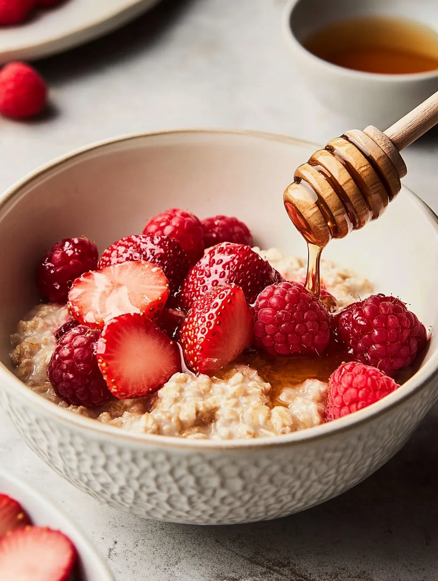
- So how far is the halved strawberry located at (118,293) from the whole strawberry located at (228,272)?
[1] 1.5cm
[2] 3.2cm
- 2
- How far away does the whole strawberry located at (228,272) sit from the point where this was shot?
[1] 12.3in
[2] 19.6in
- 1
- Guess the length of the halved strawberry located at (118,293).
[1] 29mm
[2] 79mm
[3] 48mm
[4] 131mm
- 1
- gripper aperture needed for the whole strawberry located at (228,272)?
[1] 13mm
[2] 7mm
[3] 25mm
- 3
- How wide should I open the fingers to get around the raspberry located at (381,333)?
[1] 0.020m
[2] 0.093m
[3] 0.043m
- 1
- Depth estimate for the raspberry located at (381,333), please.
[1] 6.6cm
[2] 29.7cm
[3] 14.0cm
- 2
